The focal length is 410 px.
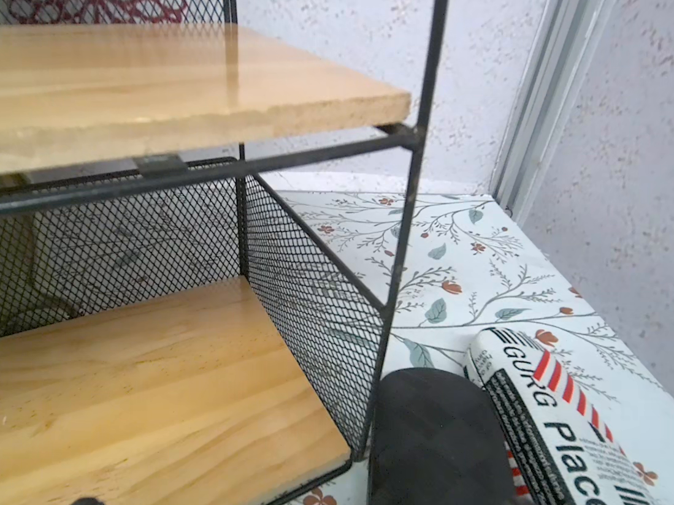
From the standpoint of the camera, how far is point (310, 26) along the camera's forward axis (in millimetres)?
439

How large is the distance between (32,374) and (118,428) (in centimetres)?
6.6

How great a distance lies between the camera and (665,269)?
351 millimetres

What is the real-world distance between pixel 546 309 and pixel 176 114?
1.047 feet

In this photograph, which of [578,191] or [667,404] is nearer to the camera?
[667,404]

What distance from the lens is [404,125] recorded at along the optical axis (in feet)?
0.408

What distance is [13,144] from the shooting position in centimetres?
7.5

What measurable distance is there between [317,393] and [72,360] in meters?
0.142

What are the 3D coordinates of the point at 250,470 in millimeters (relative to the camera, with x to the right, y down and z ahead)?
(-41, 95, 182)

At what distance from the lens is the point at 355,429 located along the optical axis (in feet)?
0.671

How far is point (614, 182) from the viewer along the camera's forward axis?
40.7 cm

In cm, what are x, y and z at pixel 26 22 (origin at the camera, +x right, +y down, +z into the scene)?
(-30.9, -21.1, 40.0)

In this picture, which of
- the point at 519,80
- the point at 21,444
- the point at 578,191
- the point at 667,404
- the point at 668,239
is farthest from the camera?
the point at 519,80

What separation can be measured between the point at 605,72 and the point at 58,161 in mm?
481

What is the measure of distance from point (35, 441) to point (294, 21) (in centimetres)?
40.7

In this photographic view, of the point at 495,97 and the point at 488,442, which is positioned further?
the point at 495,97

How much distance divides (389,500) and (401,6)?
429 millimetres

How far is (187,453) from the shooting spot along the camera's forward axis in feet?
0.602

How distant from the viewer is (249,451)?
0.621 feet

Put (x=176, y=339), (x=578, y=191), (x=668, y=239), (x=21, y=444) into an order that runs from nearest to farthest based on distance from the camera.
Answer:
1. (x=21, y=444)
2. (x=176, y=339)
3. (x=668, y=239)
4. (x=578, y=191)

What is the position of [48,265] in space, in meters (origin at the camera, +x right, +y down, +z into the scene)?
(-0.193, 0.008, 0.259)

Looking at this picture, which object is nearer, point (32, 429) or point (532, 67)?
point (32, 429)

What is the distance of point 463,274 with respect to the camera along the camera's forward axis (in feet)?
1.182
